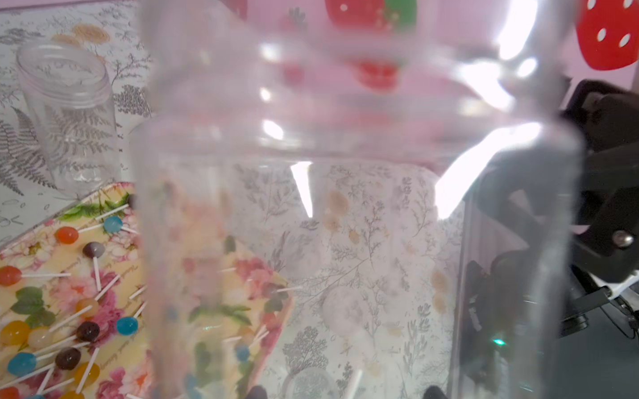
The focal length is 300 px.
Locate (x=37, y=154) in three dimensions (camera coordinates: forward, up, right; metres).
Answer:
(0.331, 0.041, -0.278)

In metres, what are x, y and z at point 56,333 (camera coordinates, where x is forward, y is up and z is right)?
(0.239, -0.096, -0.198)

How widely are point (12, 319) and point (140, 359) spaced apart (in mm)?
91

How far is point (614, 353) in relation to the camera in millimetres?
485

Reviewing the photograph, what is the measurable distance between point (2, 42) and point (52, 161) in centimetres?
20.6

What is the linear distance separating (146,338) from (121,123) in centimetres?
25.4

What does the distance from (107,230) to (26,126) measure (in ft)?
0.479

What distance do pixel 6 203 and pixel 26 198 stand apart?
12 mm

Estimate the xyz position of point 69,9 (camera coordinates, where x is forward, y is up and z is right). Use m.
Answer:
(0.480, 0.248, -0.346)

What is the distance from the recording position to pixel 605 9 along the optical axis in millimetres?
421

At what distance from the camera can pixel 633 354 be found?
0.507m

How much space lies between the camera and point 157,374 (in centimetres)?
23.9

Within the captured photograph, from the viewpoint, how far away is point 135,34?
0.504 metres

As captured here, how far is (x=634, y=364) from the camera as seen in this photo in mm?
489

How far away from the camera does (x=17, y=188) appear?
11.90 inches

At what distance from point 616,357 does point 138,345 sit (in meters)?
0.752

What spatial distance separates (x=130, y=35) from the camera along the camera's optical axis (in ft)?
1.638

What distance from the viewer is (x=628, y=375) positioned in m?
0.464
